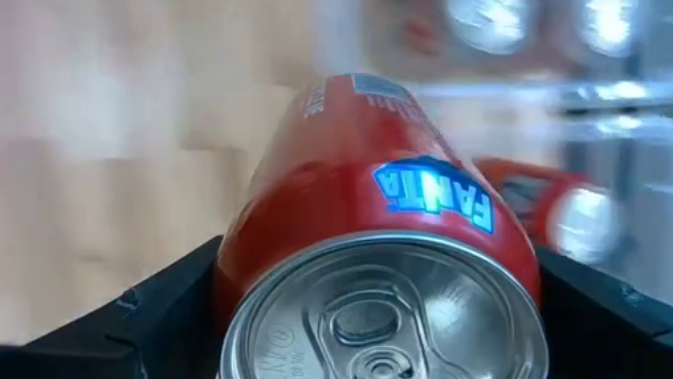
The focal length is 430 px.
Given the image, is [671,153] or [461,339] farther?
[671,153]

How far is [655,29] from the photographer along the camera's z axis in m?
0.381

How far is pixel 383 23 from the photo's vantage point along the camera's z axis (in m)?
0.357

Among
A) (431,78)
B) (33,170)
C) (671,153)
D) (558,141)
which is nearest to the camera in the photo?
(33,170)

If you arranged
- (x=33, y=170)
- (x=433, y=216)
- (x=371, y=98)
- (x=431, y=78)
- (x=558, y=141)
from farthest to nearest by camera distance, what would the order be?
1. (x=558, y=141)
2. (x=431, y=78)
3. (x=33, y=170)
4. (x=371, y=98)
5. (x=433, y=216)

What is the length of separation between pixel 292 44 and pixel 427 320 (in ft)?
0.979

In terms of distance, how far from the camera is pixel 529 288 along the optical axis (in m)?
0.080

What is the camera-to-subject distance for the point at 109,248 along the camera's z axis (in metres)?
0.326

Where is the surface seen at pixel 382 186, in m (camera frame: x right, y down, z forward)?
(0.008, -0.001, 0.077)

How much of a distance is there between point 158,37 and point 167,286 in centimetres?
28.6

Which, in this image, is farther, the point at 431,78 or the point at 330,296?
the point at 431,78

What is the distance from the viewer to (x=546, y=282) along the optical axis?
0.086m

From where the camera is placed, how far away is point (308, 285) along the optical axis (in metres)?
0.076

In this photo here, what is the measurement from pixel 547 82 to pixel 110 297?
42.7cm

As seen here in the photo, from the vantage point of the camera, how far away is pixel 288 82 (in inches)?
13.51

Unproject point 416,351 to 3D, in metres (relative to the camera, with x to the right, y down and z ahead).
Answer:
(0.015, 0.031, 0.082)

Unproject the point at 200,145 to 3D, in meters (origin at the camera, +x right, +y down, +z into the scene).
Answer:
(-0.105, -0.034, 0.332)

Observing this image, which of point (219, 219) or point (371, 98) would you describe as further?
point (219, 219)

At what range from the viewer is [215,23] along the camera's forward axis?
1.054ft

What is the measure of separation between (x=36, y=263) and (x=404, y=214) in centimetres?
33.7

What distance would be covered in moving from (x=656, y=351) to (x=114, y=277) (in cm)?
34.8

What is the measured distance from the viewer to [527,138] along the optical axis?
41.5 centimetres
